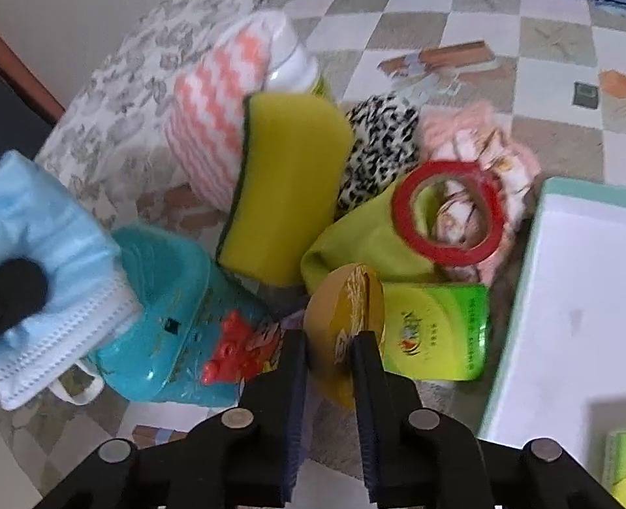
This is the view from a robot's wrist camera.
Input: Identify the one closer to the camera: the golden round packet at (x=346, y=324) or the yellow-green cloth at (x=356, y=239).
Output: golden round packet
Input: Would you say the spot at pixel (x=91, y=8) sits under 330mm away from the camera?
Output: No
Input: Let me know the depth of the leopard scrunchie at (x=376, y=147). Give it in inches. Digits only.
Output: 9.0
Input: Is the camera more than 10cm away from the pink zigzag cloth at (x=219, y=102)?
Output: Yes
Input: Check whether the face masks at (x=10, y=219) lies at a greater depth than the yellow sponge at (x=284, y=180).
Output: No
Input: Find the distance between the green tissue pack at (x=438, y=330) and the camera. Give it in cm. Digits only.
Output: 17.4
